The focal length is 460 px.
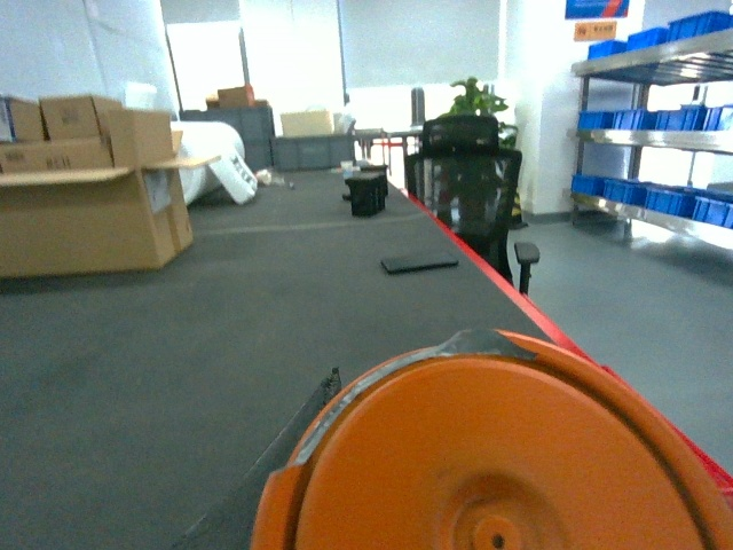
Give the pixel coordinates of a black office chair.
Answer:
(464, 189)

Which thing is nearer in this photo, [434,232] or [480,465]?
[480,465]

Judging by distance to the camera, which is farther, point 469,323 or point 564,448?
point 469,323

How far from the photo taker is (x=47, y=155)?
1.07 metres

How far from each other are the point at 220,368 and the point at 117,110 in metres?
0.71

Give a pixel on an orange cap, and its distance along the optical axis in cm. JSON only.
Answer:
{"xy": [493, 458], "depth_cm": 7.7}

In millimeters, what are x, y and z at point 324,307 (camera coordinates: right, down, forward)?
(-93, 41, 872)

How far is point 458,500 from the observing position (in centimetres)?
7.5

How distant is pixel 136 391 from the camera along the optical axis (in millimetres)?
629

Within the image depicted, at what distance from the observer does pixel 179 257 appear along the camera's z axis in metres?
1.24

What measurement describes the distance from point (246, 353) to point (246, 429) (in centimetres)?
19.6

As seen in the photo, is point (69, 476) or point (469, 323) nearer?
point (69, 476)

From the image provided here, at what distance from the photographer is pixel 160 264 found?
45.15 inches

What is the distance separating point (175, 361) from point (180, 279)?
0.41 meters

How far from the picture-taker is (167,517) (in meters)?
0.42

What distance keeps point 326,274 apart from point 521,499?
981 mm

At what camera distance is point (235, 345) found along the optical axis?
746mm

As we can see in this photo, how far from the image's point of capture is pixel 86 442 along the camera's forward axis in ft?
1.74

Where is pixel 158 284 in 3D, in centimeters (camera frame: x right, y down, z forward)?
(-48.7, -0.3, 104.0)
